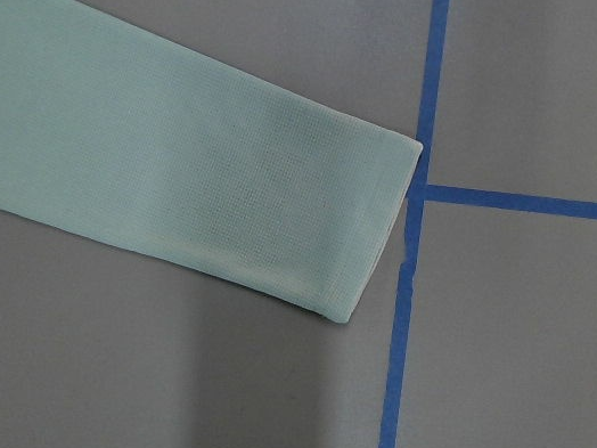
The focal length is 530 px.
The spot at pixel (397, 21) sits 32.8 cm from the camera.
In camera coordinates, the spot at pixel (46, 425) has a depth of 36.1 cm.
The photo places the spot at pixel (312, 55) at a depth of 33.6 cm.
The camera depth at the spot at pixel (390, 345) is 33.2 cm.
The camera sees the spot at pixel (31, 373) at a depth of 36.2 cm.
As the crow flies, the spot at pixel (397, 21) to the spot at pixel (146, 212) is 20.4 cm.
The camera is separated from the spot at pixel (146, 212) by 35.0 cm.
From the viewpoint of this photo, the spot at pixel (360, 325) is 33.4 cm away.
